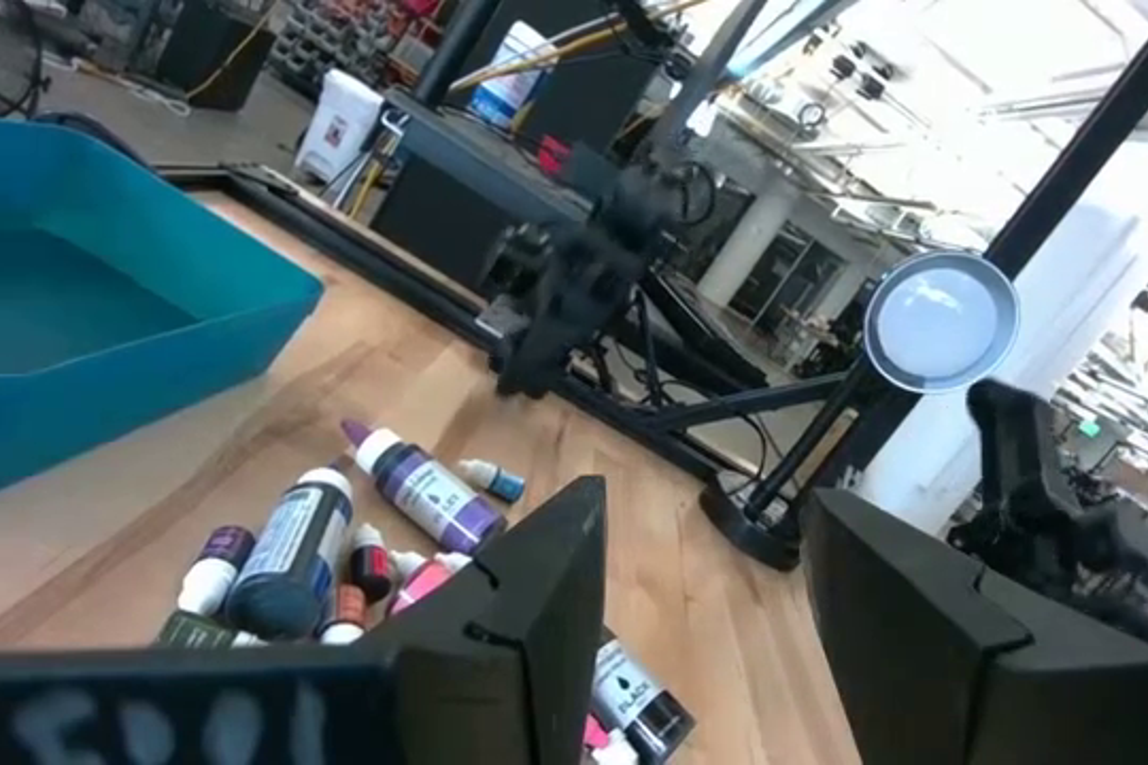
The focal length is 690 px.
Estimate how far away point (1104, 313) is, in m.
2.22
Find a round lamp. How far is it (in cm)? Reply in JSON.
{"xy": [942, 317], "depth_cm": 61.8}
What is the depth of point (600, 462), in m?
0.55
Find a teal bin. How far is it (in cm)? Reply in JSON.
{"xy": [134, 307], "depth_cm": 43.2}
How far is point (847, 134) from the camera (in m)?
4.00
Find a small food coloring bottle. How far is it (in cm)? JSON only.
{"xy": [228, 549], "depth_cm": 26.6}
